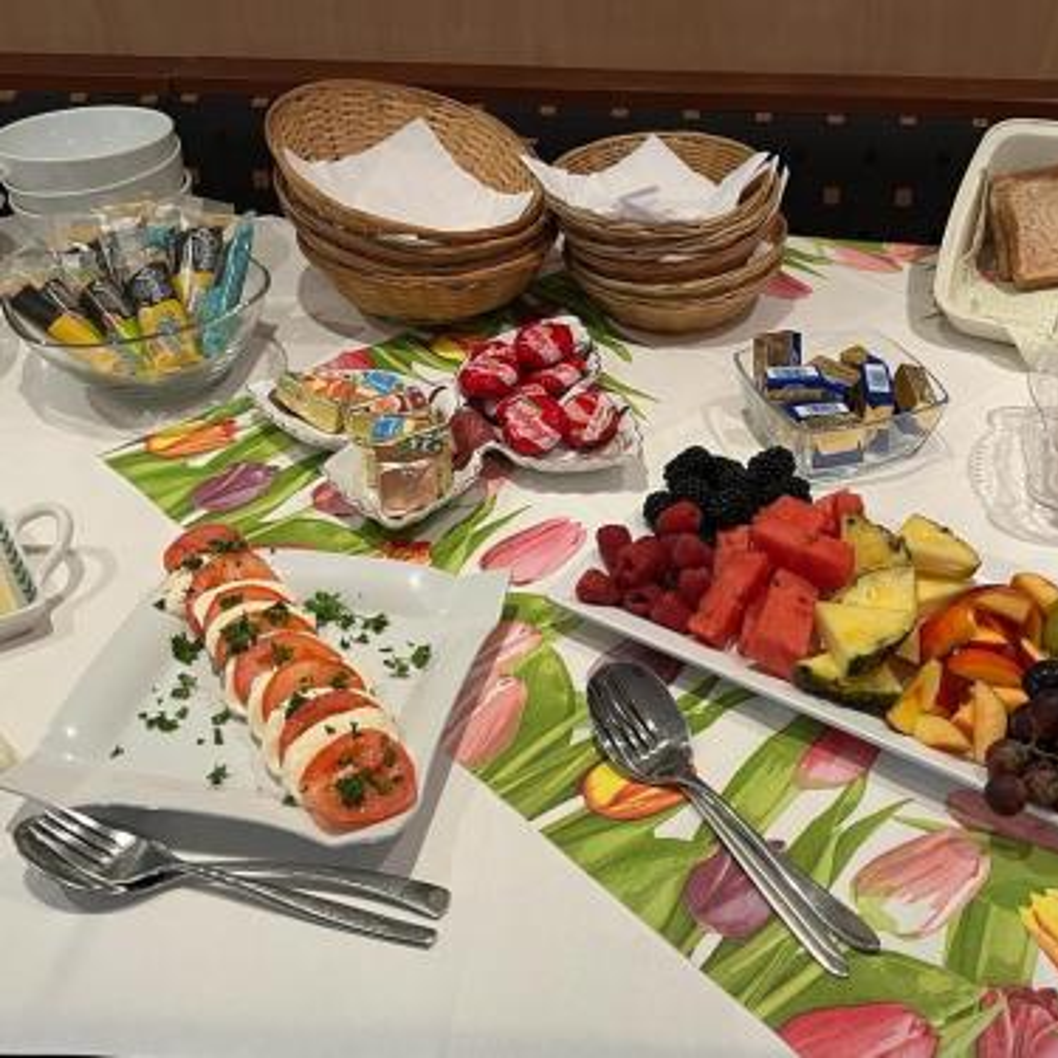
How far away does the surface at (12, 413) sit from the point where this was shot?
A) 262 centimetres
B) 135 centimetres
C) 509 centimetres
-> B
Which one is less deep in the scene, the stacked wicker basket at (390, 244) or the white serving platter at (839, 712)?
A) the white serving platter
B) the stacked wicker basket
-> A
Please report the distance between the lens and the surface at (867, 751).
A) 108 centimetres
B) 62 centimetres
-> A
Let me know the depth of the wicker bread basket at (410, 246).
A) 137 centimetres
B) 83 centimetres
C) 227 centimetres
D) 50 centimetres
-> A
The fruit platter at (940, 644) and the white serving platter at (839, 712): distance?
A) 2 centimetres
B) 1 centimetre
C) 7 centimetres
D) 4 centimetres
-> C
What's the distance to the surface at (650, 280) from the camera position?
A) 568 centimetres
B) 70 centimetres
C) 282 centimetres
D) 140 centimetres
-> D
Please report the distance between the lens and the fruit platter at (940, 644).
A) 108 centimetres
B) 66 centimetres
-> A
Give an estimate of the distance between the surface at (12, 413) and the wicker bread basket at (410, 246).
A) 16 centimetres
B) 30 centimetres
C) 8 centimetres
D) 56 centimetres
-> B
